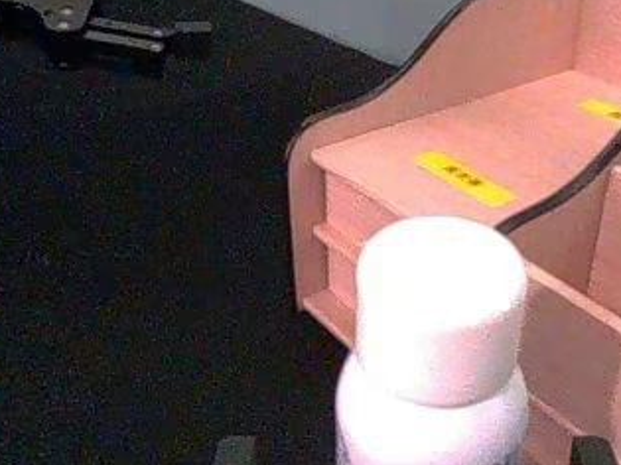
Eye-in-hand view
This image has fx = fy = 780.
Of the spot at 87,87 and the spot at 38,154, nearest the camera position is the spot at 38,154.
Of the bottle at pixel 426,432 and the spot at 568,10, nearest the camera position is the bottle at pixel 426,432.
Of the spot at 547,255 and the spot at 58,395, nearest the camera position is the spot at 547,255.
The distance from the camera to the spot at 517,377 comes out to 16.5 cm.
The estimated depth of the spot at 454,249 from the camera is 15.9 cm.
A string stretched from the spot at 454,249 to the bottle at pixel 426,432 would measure 3.7 cm.
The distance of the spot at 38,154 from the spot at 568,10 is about 34.1 cm.
